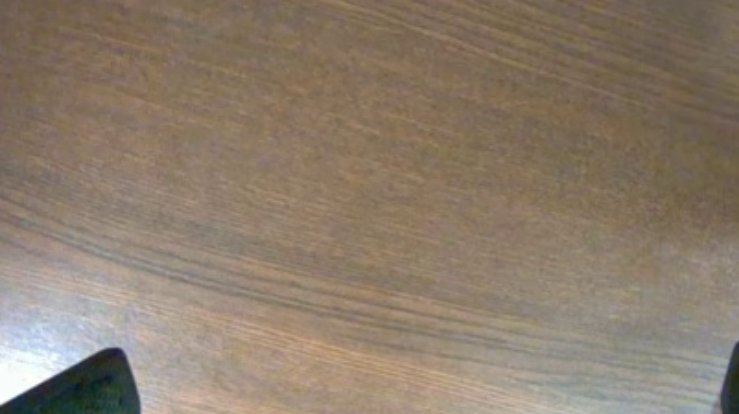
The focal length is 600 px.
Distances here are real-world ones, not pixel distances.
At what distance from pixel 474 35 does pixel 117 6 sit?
7.58 inches

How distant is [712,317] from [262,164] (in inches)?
10.56

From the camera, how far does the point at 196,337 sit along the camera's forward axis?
34.5cm

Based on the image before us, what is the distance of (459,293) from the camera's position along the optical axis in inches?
13.16

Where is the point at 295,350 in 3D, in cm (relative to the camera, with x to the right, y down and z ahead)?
(-4.0, 7.9, 34.3)

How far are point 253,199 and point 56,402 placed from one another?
256 millimetres

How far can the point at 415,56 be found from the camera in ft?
1.056

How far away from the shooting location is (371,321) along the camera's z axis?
33.9 cm

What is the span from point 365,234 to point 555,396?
5.59 inches

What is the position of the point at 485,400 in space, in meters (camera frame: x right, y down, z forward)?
(0.066, 0.109, 0.340)

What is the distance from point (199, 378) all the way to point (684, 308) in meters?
0.275

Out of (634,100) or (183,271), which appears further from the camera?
(183,271)

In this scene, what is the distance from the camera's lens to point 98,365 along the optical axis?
0.092 metres

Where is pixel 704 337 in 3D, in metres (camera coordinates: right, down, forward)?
(0.193, 0.076, 0.329)

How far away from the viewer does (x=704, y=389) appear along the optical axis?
33.2 centimetres

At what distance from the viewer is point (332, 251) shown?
33.6cm

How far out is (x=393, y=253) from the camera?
334 millimetres

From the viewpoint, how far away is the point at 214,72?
1.079 ft

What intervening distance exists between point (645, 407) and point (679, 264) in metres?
0.085

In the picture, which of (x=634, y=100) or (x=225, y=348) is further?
(x=225, y=348)
